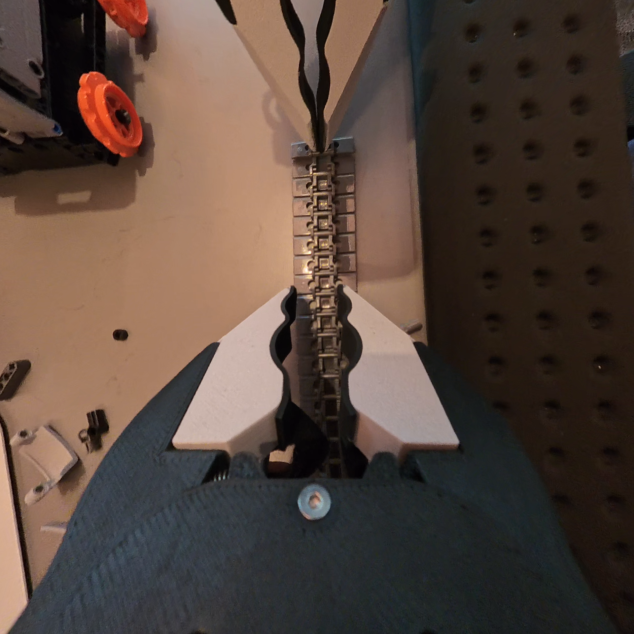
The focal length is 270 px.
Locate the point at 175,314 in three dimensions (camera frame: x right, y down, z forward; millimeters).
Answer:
(-92, -1, 173)

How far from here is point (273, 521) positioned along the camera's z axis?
0.047 m

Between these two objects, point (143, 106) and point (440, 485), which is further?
point (143, 106)

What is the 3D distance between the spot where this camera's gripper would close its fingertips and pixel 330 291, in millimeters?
10

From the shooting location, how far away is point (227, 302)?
0.170m

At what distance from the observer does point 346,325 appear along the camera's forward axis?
10.4 centimetres

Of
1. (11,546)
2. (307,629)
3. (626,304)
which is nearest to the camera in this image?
(307,629)

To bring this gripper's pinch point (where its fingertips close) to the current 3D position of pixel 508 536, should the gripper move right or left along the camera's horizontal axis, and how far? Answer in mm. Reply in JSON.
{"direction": "right", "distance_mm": 34}

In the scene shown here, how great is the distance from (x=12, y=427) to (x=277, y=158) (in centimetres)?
25.4

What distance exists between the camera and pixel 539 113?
0.135 m

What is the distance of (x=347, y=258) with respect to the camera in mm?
161

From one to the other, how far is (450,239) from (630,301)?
87 millimetres

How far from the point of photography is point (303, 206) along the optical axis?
0.166 metres

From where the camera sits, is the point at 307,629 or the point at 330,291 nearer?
the point at 307,629

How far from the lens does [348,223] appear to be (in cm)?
16.2

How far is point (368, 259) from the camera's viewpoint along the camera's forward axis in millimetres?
162

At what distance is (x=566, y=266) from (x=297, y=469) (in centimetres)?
17.4

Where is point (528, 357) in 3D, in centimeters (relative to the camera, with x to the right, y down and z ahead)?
(10.4, 2.0, 13.0)

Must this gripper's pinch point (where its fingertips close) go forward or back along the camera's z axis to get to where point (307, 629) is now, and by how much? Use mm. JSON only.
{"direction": "back", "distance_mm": 115}

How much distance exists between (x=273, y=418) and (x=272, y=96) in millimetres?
199

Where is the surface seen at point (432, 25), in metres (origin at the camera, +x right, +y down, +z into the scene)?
(0.062, -0.158, 0.144)

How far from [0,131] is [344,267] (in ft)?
0.669

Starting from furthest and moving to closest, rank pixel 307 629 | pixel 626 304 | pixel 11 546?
1. pixel 11 546
2. pixel 626 304
3. pixel 307 629

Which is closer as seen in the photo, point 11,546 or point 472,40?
point 472,40

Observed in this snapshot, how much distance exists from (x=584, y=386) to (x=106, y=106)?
295 millimetres

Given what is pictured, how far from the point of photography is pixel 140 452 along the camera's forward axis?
0.200 feet

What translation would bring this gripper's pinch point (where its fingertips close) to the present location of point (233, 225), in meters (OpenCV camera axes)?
(-0.054, -0.044, 0.020)
